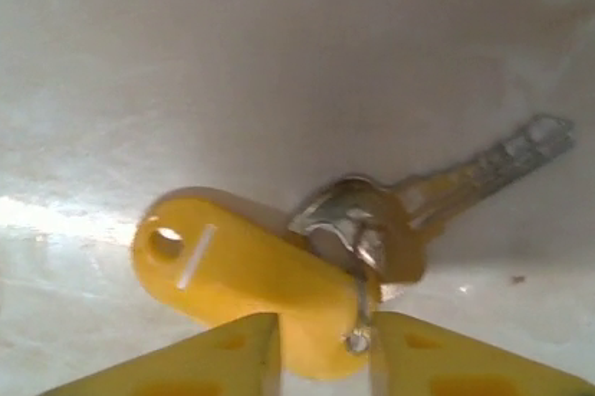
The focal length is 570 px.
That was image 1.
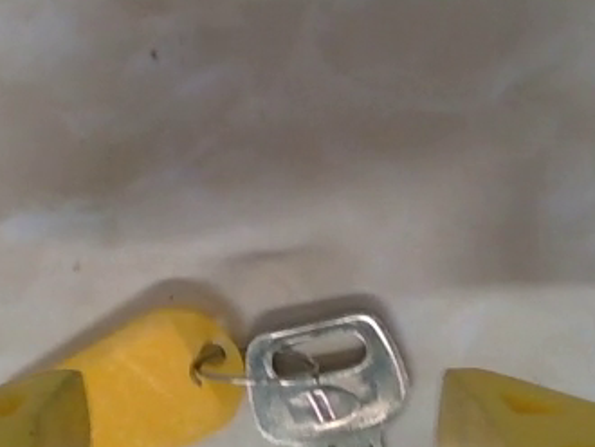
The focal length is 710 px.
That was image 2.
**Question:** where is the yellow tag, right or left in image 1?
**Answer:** left

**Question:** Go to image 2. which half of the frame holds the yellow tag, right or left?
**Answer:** left

